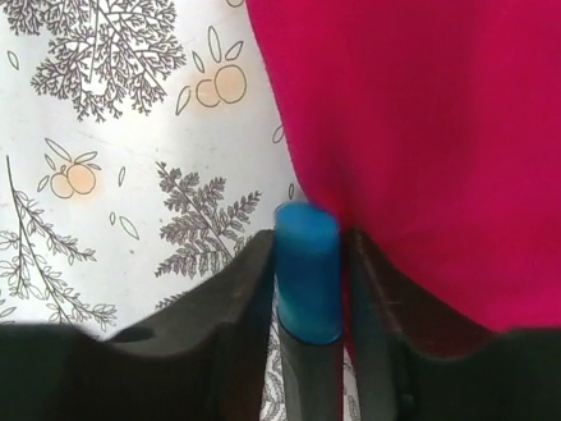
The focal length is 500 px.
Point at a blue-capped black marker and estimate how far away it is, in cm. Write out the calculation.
Position in the image: (308, 234)
Opposite edges: (279, 341), (341, 339)
Size in the image = √((341 − 279)² + (341 − 339)²) = 62 px
Physical size ≈ 1.7 cm
Depth = focal length × physical size ÷ size in the image = 500 × 1.7 ÷ 62 = 13.7 cm
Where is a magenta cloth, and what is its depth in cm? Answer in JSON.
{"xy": [490, 36], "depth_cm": 12.1}
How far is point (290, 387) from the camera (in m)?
0.145
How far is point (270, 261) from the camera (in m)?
0.118
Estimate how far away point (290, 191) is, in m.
0.157
